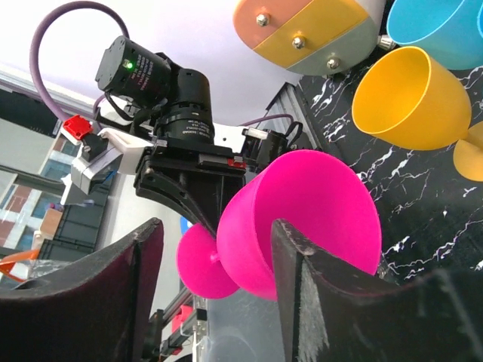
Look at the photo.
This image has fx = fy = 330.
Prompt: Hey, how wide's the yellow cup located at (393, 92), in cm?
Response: 10.4 cm

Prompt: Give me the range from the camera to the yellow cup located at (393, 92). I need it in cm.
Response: 33.6 cm

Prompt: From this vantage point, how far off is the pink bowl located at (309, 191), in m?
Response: 0.207 m

